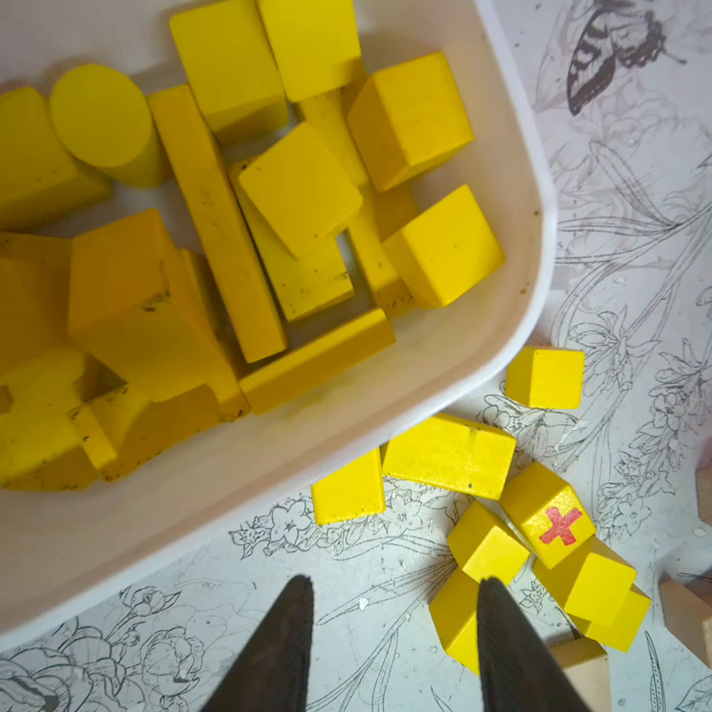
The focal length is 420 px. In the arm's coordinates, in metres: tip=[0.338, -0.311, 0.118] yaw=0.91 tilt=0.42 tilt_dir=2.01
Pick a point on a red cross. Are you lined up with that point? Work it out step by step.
Red cross: at (556, 515)
Going straight down, the gripper lands at: (360, 479)
Gap right in the picture ≈ 0.089 m
Gap up in the picture ≈ -0.023 m
Picture right, in the arm's axes = (cos(yaw), sin(yaw)) = (cos(0.91), sin(0.91)) = (0.614, 0.790)
Picture up, in the arm's axes = (-sin(yaw), cos(yaw)) = (-0.790, 0.614)
Move = gap right · picture right + gap up · picture up = 0.089 · (0.614, 0.790) + (-0.023) · (-0.790, 0.614) = (0.073, 0.056) m
Target = tip + move = (0.338, -0.311) + (0.073, 0.056) = (0.411, -0.255) m
Length of the move = √(0.073² + 0.056²) = 0.092 m
Lined up (within 0.02 m)? 0.092 ≥ 0.02, so no
